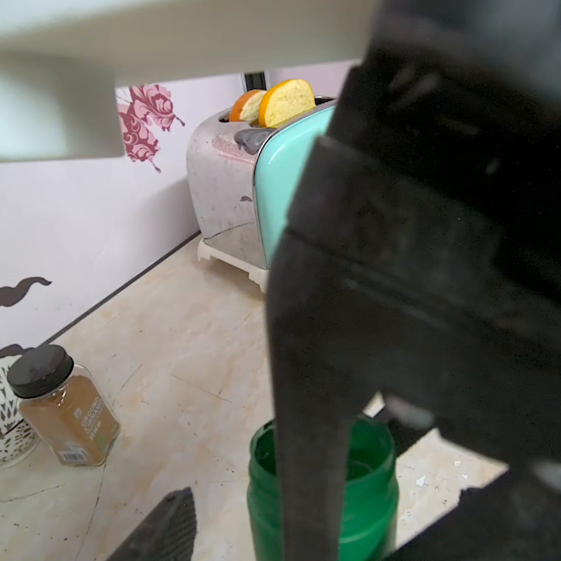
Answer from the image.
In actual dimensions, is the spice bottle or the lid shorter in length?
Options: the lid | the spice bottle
the lid
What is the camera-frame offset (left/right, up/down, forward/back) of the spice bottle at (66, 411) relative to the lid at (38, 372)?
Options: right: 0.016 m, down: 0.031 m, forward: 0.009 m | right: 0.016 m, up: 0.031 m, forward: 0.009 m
right: 0.016 m, down: 0.031 m, forward: 0.009 m
